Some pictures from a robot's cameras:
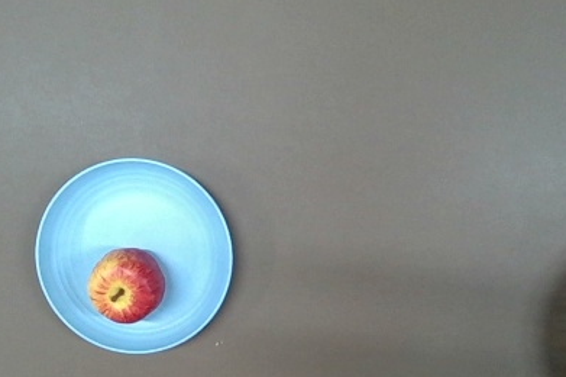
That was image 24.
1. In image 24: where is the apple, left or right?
left
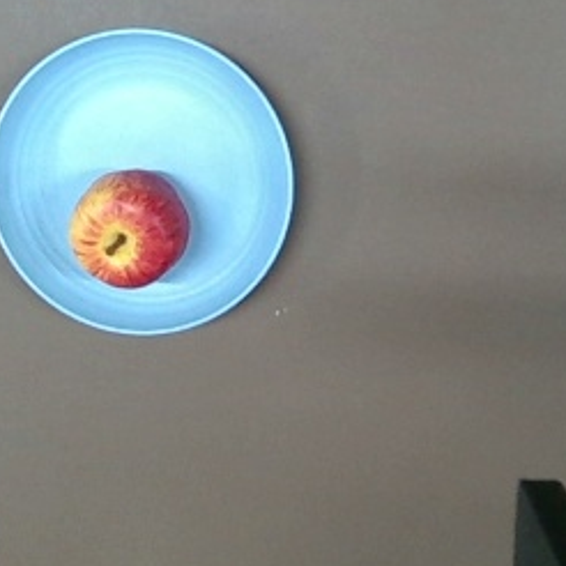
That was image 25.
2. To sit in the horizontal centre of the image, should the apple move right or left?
right
